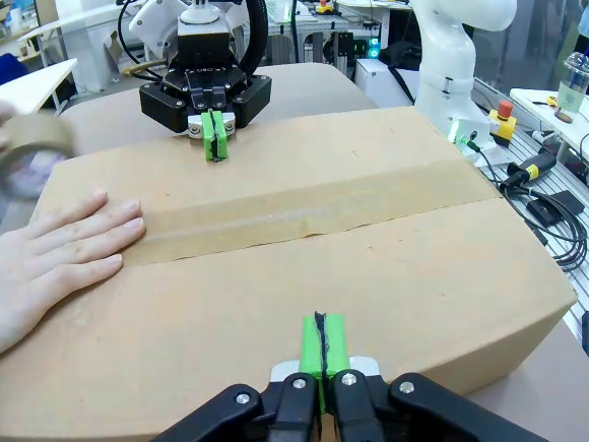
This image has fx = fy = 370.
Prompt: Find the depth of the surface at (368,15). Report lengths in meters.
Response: Somewhere near 1.998 m.

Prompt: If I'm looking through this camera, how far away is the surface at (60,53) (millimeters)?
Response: Around 2872 mm.

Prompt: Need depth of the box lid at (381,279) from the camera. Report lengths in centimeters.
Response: Maybe 19.7 cm.

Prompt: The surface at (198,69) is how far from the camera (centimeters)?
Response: It's roughly 33.3 cm from the lens.

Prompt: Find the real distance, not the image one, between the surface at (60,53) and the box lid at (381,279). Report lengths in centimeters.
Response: I'd say 396.9 cm.

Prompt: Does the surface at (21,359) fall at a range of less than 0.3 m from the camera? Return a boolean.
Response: True

